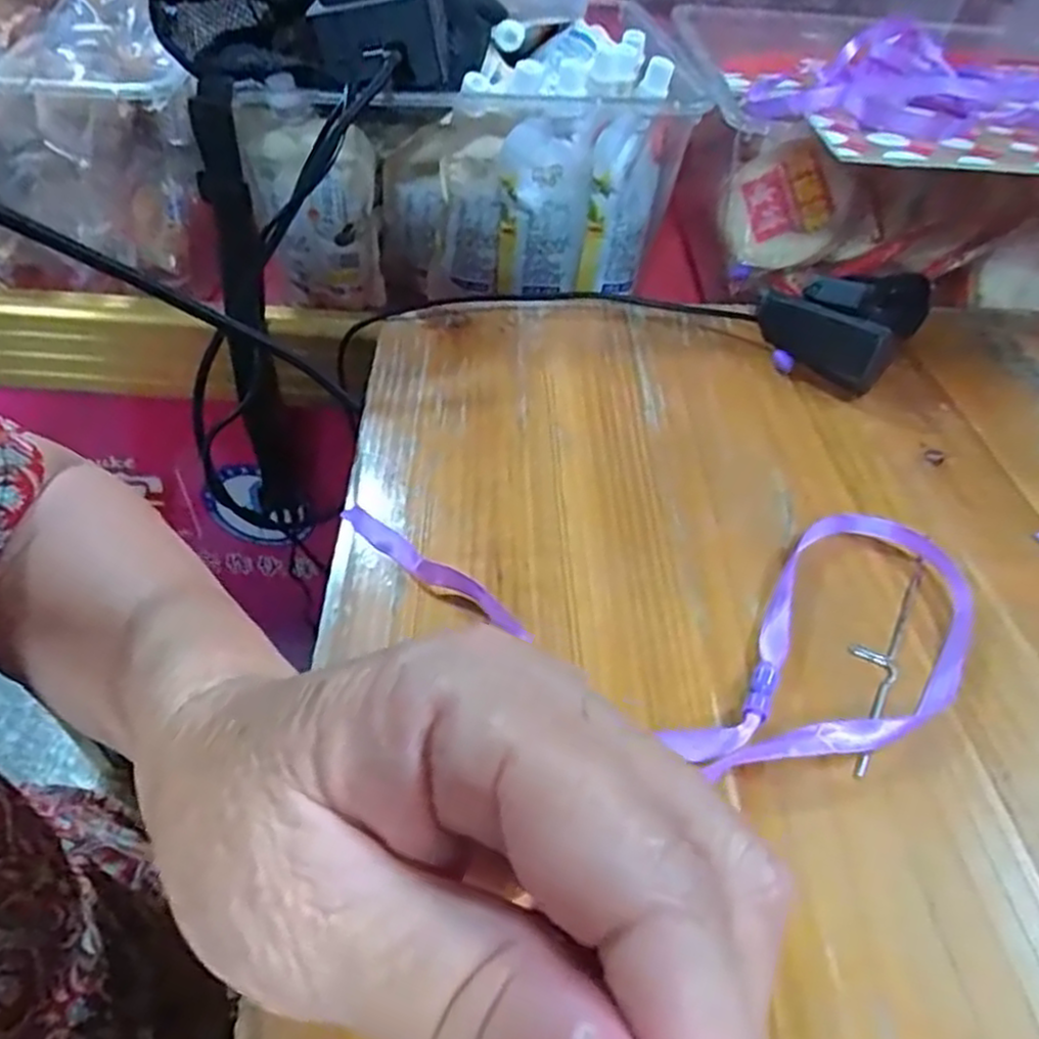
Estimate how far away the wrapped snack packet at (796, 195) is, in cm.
47.1
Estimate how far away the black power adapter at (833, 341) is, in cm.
38.9
